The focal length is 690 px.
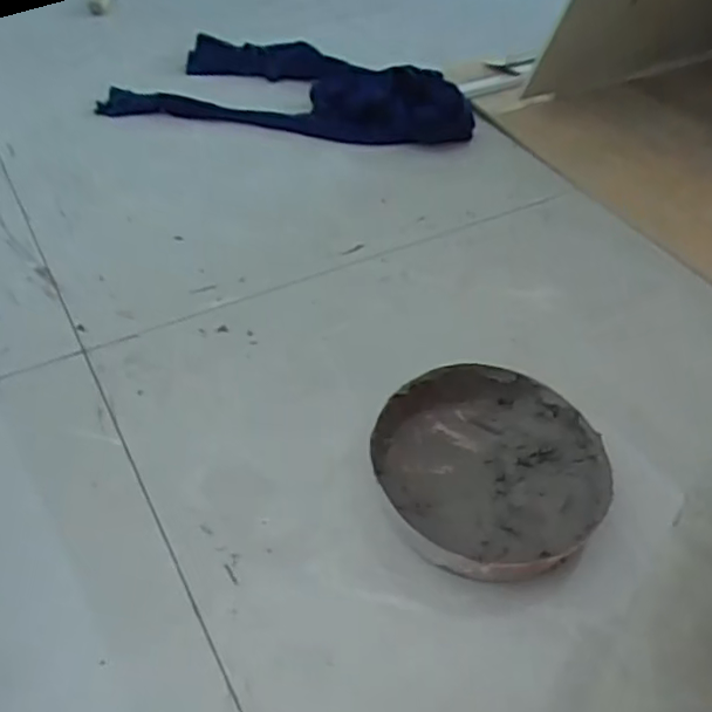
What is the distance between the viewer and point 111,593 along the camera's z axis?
451 mm

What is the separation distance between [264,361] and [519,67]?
641mm

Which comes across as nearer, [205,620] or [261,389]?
[205,620]

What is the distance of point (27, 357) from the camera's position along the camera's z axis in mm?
592

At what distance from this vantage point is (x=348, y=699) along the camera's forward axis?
16.10 inches

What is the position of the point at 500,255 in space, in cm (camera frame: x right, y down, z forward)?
(15.6, -10.8, 73.9)

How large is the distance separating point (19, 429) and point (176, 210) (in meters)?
0.31

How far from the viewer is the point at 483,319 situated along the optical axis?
0.68m

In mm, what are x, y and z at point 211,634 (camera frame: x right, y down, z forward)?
(-92, 176, 435)

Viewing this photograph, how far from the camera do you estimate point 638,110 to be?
1.08 meters

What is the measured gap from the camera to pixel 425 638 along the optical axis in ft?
1.43

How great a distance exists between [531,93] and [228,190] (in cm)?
43.2

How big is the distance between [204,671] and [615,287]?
0.52 metres

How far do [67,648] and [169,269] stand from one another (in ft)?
1.20

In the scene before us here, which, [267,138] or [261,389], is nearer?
[261,389]

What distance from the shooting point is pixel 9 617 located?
437mm

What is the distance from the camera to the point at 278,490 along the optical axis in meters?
0.51

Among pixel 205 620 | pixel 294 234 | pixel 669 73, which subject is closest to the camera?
pixel 205 620

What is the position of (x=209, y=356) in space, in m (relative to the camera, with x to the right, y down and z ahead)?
(-0.130, 0.001, 0.605)

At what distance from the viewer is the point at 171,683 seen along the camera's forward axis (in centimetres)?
41.1

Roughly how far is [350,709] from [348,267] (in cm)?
41.7

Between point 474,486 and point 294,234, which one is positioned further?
point 294,234

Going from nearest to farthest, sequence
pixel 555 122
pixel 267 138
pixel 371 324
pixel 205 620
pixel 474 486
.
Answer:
pixel 205 620 → pixel 474 486 → pixel 371 324 → pixel 267 138 → pixel 555 122
